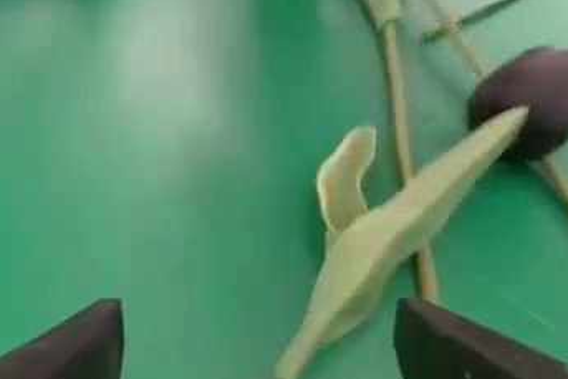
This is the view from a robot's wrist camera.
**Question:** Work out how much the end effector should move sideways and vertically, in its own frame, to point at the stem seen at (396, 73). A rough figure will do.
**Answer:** Right 7 cm; up 4 cm

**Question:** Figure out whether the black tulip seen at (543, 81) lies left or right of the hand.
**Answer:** Right

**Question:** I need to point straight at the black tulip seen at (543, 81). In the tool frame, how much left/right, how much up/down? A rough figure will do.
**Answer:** Right 9 cm; up 4 cm

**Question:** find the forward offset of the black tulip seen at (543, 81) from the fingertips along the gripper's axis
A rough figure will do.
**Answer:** Approx. 8 cm

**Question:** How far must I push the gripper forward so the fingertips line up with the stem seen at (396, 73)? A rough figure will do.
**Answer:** Approx. 14 cm

